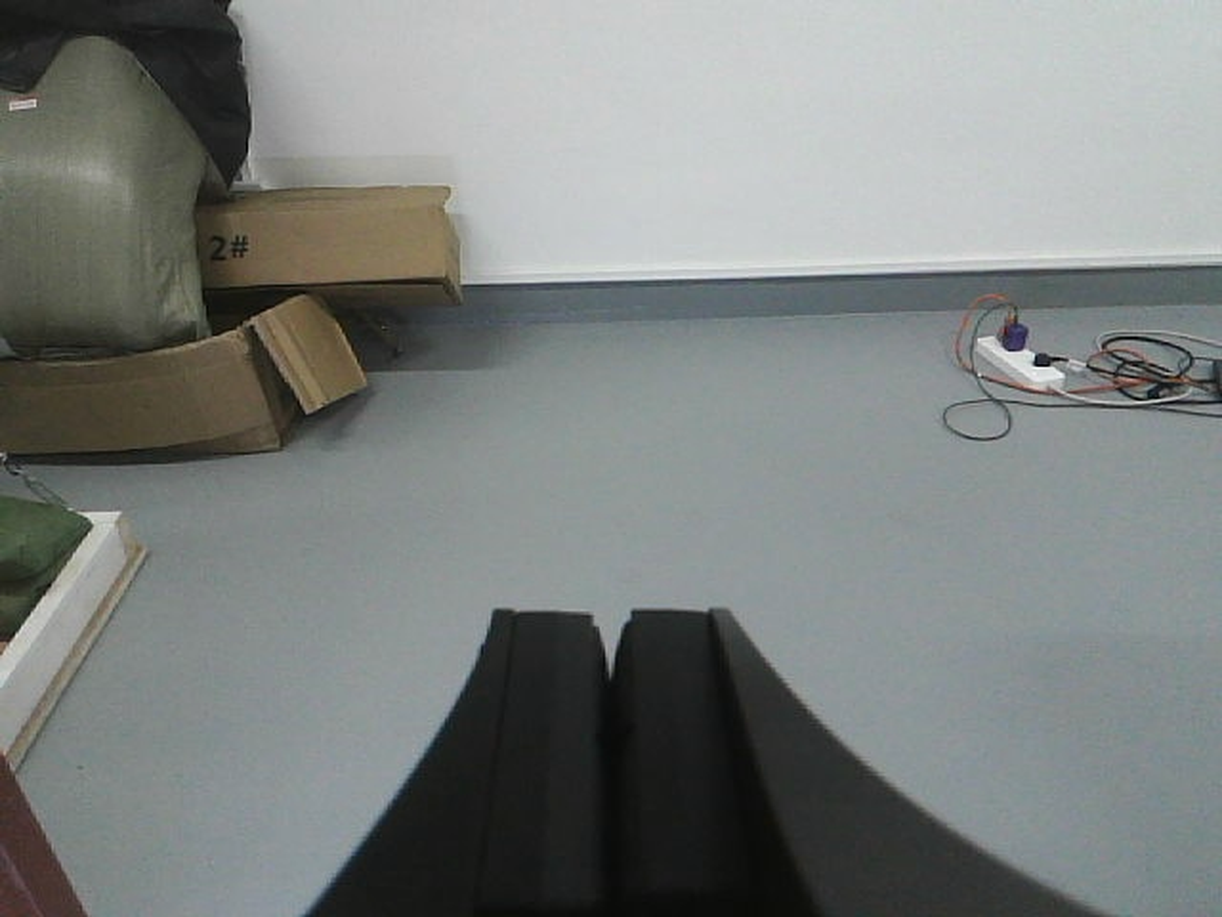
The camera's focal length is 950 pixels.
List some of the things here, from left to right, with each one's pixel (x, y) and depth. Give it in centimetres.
- white wooden tray: [58, 635]; 136.2 cm
- gray-green stuffed bag: [102, 174]; 165.9 cm
- cardboard box: [241, 388]; 179.0 cm
- cardboard box: [367, 245]; 194.3 cm
- white power strip: [1020, 367]; 205.5 cm

